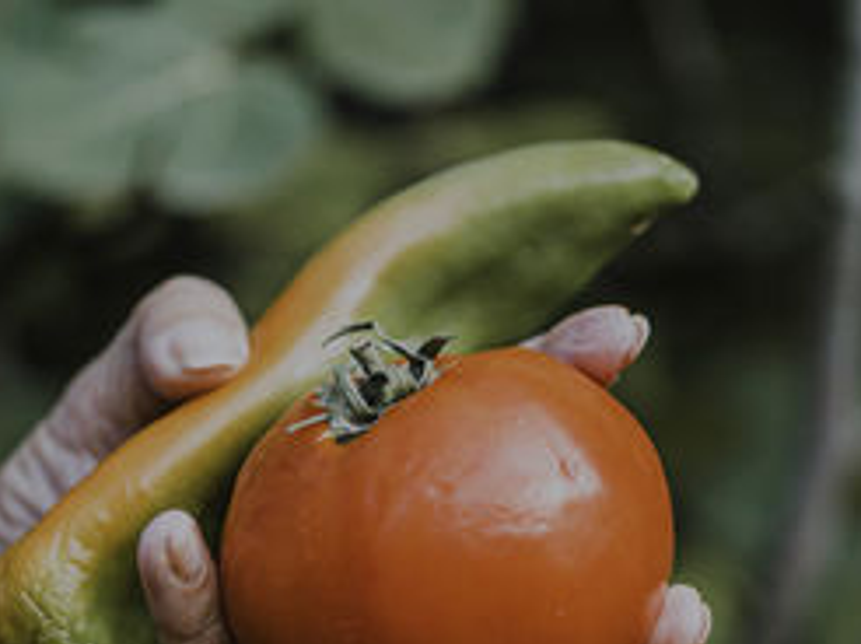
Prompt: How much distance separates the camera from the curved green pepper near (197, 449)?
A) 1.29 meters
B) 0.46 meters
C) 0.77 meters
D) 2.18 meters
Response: B) 0.46 meters

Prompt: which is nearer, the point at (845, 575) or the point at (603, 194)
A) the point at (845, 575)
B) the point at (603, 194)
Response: B) the point at (603, 194)

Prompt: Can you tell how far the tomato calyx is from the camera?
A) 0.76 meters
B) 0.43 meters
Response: B) 0.43 meters

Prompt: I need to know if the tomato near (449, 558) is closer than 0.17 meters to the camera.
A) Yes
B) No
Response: B) No

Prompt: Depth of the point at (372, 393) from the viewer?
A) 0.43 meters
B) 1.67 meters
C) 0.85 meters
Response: A) 0.43 meters

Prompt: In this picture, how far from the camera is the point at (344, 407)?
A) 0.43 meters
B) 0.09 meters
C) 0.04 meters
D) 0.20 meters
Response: A) 0.43 meters

